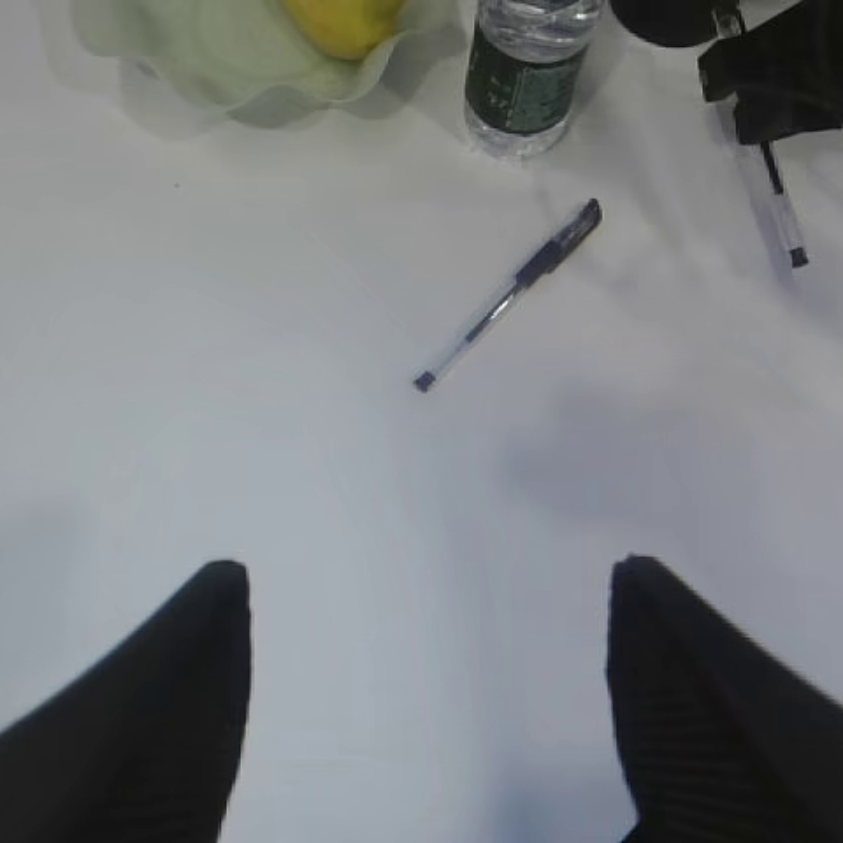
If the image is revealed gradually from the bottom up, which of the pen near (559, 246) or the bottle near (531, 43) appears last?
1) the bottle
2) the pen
1) the bottle
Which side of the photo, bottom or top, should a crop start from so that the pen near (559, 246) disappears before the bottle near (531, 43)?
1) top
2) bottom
2) bottom
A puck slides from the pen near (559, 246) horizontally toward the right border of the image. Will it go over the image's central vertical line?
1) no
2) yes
1) no
